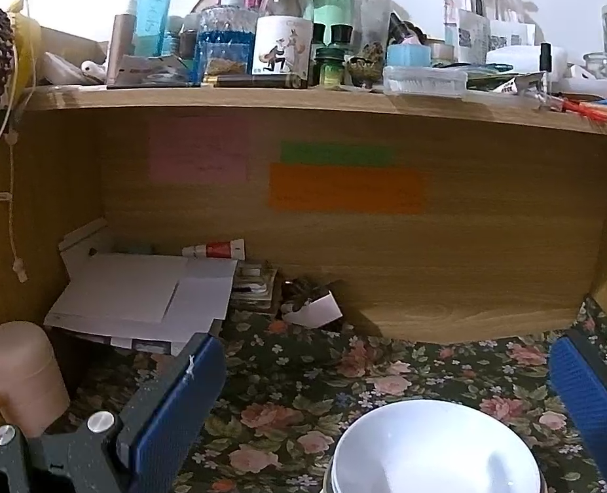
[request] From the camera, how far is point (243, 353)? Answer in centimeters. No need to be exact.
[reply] 45 centimeters.
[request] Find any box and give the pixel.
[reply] (140, 298)
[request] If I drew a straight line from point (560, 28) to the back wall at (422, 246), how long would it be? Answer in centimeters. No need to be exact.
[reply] 40 centimeters.
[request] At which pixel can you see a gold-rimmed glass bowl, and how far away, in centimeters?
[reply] No gold-rimmed glass bowl in this image.
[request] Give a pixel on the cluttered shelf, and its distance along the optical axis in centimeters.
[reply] (356, 95), 29 centimeters
